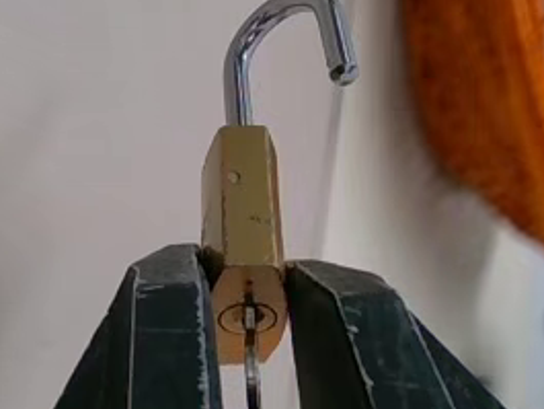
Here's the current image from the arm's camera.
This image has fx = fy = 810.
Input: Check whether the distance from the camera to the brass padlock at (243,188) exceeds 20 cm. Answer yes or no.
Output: no
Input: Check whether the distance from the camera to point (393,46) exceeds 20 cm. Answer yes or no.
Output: yes
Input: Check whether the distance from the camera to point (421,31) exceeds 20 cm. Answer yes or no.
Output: yes
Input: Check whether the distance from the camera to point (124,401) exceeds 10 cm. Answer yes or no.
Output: no
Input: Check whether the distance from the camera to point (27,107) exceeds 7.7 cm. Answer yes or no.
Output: yes
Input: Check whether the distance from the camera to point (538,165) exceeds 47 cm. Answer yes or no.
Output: no
